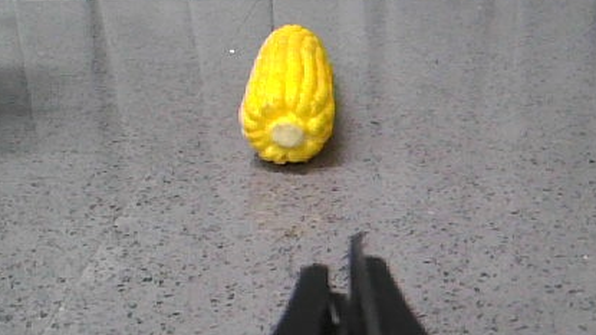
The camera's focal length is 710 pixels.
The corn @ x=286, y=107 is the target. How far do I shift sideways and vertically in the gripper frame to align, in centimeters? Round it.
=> Left 3 centimeters / down 5 centimeters.
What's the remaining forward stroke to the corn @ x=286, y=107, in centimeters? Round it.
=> 25 centimeters.
